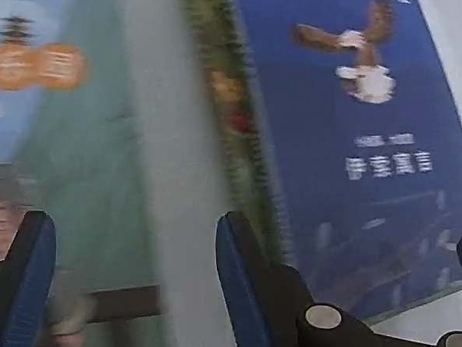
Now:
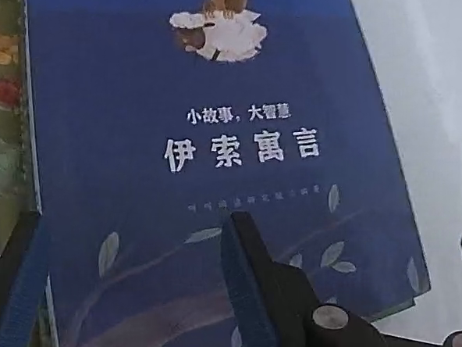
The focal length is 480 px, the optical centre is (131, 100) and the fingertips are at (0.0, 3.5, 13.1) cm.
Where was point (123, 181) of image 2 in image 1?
[324, 186]
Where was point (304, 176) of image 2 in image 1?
[424, 184]
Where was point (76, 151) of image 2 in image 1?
[296, 165]
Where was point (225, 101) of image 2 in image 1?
[375, 131]
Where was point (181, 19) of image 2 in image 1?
[343, 71]
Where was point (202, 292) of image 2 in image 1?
[375, 262]
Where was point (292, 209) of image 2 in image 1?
[418, 207]
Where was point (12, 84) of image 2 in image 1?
[240, 116]
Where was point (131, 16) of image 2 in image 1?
[311, 67]
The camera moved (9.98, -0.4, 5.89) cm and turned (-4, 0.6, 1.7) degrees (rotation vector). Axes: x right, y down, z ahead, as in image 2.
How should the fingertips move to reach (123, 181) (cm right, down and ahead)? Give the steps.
Match in image 1: (324, 186)
Lens distortion: too large to triangulate
Depth by eye ≈ 17.0 cm
Right of the camera = (x − centre x) × depth ÷ focal length = (123 − 131) × 17.0 ÷ 480 = -0.3 cm
Down from the camera = (y − centre y) × depth ÷ focal length = (181 − 100) × 17.0 ÷ 480 = 2.9 cm
Offset = (right, down, depth) − fingertips = (-0.3, 2.9, 17.0) − (0.0, 3.5, 13.1) = (-0.3, -0.6, 3.9) cm
Between the fingers? no
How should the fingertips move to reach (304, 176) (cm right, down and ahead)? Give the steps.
Match in image 1: (424, 184)
Lens distortion: too large to triangulate
Depth by eye ≈ 18.9 cm
Right of the camera ≈ 7.2 cm
Down from the camera ≈ 3.1 cm
Offset = (right, down, depth) − fingertips = (7.2, 3.1, 18.9) − (0.0, 3.5, 13.1) = (7.2, -0.4, 5.8) cm
Between the fingers? no
